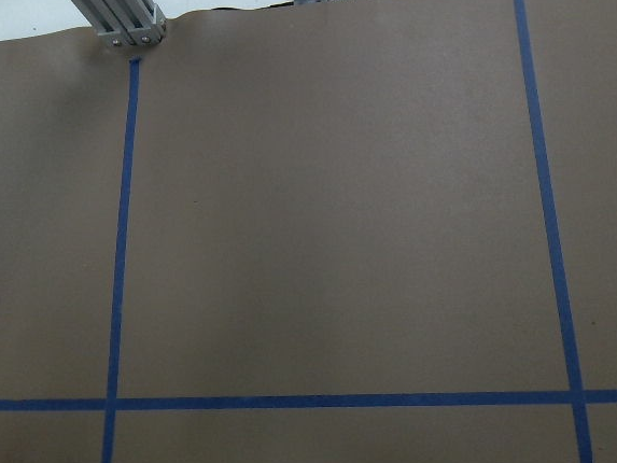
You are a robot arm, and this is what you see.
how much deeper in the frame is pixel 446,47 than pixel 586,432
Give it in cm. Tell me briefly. Roughly 10.0 cm.
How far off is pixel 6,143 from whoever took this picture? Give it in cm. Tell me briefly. Pixel 6,143 sits about 53.4 cm away.
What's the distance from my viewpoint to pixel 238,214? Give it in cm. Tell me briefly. Looks like 47.5 cm.
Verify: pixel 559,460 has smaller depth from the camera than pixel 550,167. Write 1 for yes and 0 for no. 1
